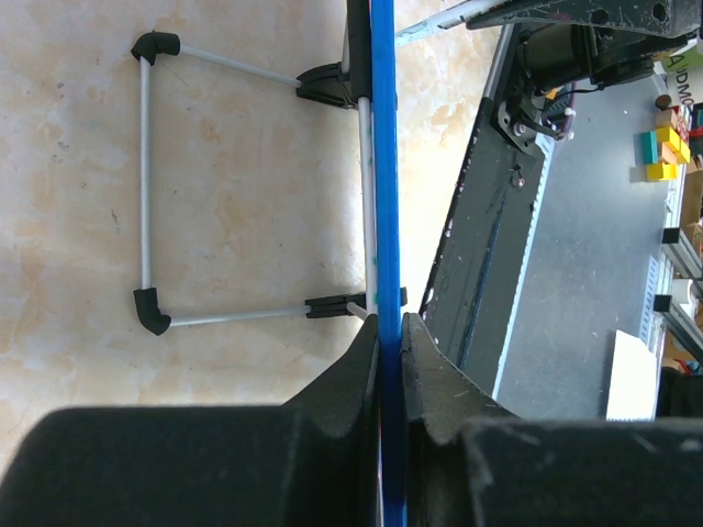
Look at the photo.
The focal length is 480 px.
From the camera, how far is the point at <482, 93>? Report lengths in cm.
The point at <482, 93> sits about 45.4 centimetres away.
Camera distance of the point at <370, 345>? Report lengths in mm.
Maybe 116 millimetres.
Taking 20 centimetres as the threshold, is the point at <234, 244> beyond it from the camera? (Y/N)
Y
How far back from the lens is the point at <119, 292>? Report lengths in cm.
25.0 centimetres.
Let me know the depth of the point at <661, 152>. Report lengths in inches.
The camera is 28.8 inches from the point at <661, 152>.
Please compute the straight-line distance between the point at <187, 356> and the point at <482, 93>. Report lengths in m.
Straight line: 0.358 metres.
